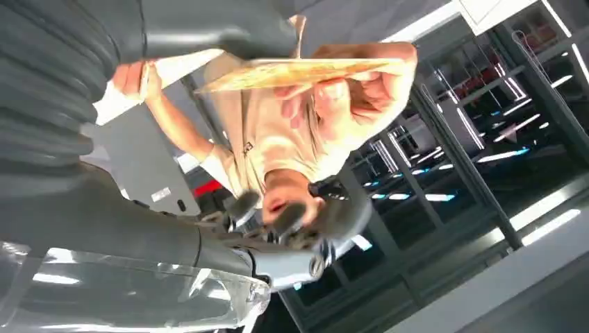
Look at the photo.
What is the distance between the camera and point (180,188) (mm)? 1074
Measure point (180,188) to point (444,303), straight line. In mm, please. 2634
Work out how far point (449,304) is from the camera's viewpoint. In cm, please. 267
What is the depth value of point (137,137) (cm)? 111
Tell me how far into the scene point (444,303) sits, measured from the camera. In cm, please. 268
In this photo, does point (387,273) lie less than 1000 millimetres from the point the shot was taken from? no
